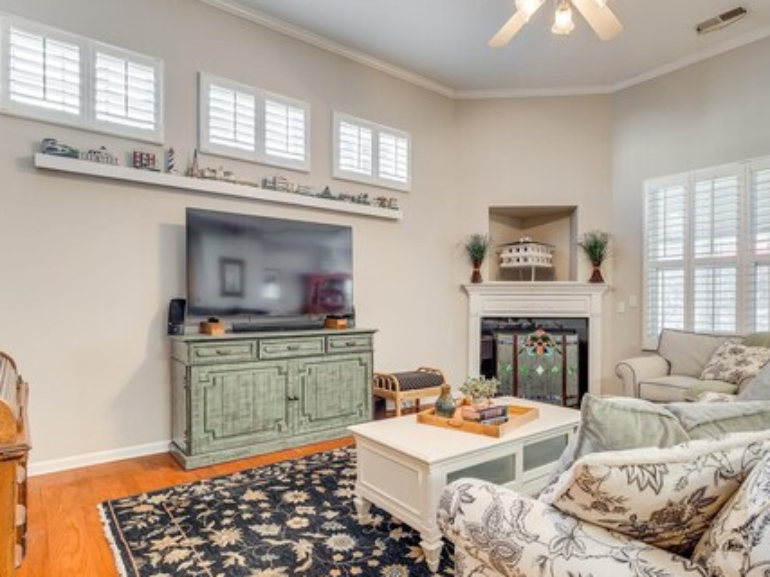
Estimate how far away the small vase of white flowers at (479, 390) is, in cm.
259.8
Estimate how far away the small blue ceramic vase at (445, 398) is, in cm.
261.3
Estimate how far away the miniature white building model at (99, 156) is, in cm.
322.7
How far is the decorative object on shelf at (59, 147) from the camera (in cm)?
303.9
